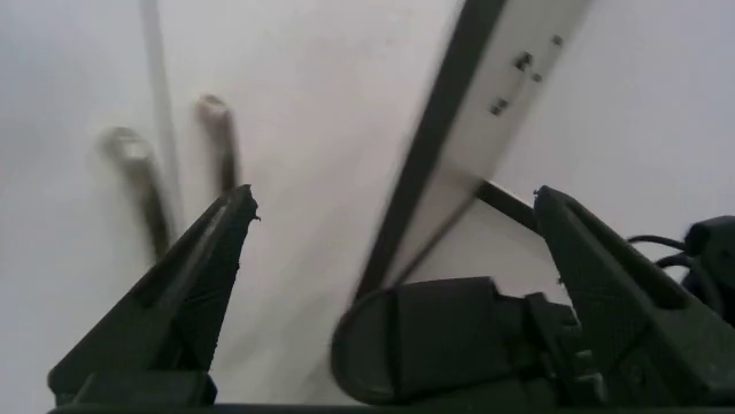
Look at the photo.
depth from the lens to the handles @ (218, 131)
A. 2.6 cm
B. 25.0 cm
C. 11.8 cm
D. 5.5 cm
B.
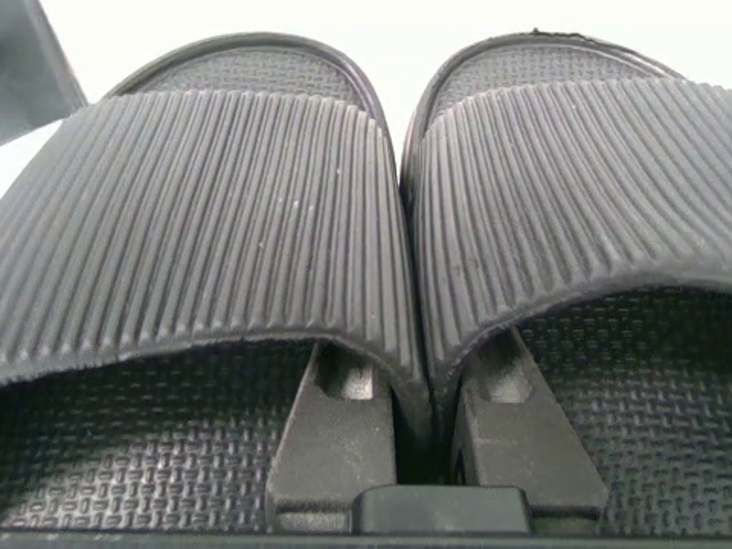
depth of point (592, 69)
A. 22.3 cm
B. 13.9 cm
B.
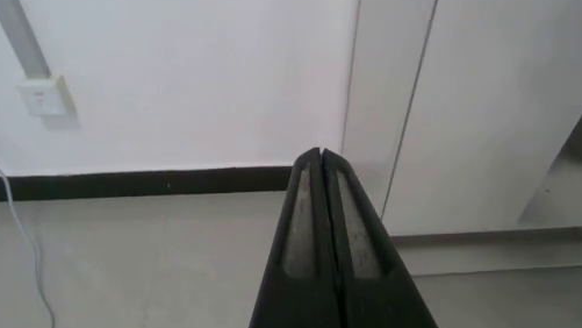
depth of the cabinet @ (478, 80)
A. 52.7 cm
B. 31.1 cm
A.
